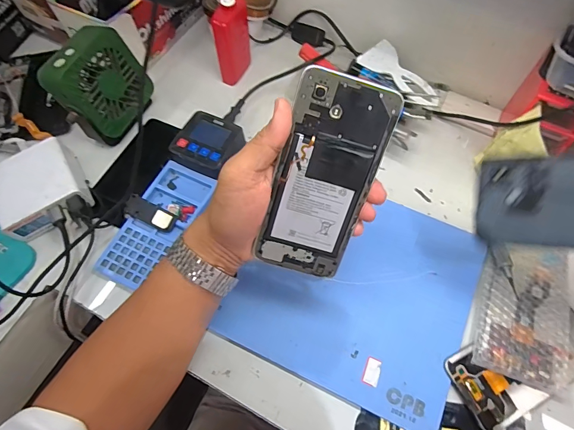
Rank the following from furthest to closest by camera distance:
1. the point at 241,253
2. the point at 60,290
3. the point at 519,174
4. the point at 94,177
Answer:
1. the point at 94,177
2. the point at 60,290
3. the point at 241,253
4. the point at 519,174

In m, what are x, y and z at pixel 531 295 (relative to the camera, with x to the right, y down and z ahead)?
(0.258, 0.085, 0.383)

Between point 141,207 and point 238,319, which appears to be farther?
point 141,207

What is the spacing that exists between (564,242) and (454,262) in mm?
138

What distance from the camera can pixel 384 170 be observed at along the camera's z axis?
1.537ft

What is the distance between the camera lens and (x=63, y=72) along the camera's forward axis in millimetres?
397

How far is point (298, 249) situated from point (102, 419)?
0.696ft

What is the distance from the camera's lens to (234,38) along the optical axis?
1.560 ft

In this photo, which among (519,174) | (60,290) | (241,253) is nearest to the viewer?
(519,174)

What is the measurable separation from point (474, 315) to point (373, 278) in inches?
4.38

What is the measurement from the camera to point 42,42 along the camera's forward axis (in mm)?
595

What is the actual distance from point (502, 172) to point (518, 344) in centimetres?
19.8

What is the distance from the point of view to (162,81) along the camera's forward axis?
1.745 ft

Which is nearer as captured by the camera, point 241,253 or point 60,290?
point 241,253

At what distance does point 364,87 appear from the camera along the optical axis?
26.2cm

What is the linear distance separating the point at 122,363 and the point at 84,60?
1.041 ft

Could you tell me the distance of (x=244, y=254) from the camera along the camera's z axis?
1.060 feet

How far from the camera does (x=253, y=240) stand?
316 mm

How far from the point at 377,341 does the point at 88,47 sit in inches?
17.14

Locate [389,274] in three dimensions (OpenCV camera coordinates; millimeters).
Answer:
(111, 65, 398)

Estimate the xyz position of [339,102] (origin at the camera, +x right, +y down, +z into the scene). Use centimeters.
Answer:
(3.8, -8.2, 27.0)

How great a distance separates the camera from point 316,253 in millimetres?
320

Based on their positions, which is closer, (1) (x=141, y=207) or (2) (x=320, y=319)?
(2) (x=320, y=319)
